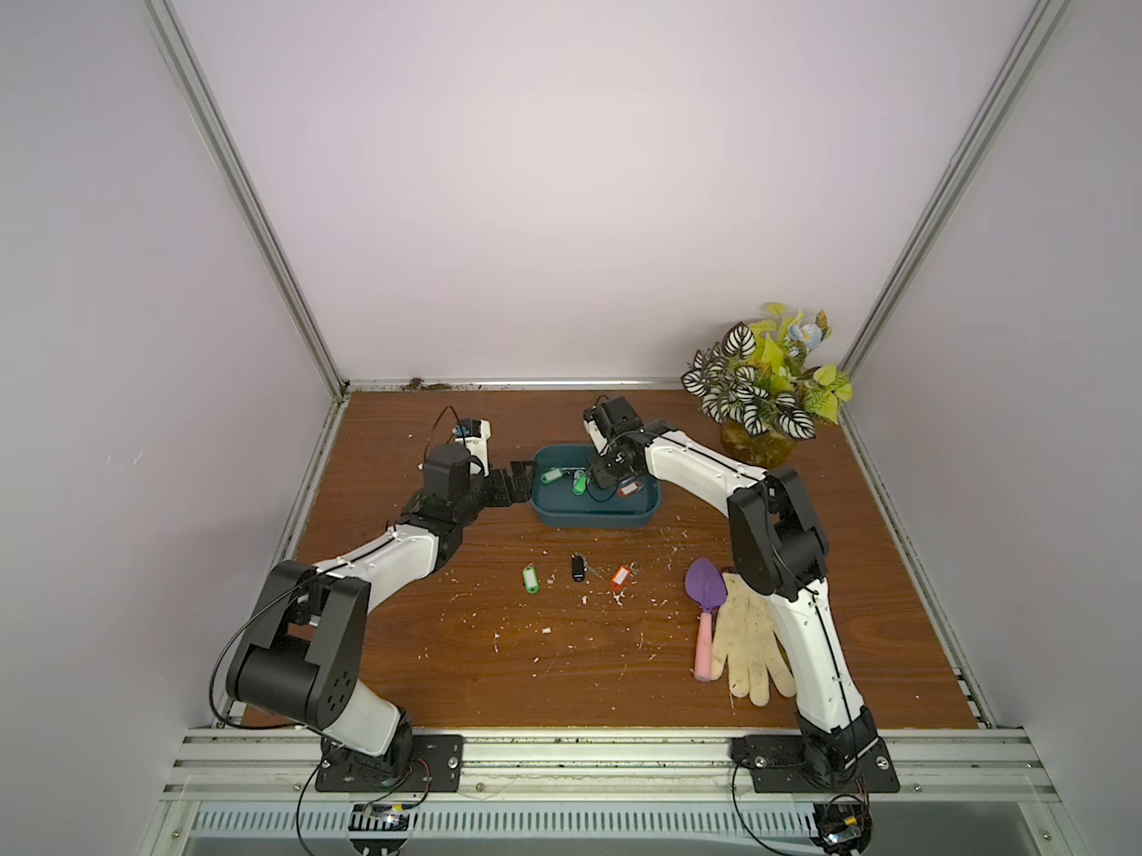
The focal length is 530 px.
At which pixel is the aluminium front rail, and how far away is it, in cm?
(501, 766), 76.9 cm
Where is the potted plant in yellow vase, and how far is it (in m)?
(758, 382), 0.905 m
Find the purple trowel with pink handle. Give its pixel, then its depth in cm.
(707, 582), 90.6 cm
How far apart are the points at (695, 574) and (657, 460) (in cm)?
29.7
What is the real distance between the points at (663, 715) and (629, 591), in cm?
19.6
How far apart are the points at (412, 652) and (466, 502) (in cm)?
28.7
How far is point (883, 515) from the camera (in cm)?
105.2
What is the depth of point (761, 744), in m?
0.763
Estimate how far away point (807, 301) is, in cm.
109.5
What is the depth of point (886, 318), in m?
1.083
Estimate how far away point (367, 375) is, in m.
1.290
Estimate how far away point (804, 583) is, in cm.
61.5
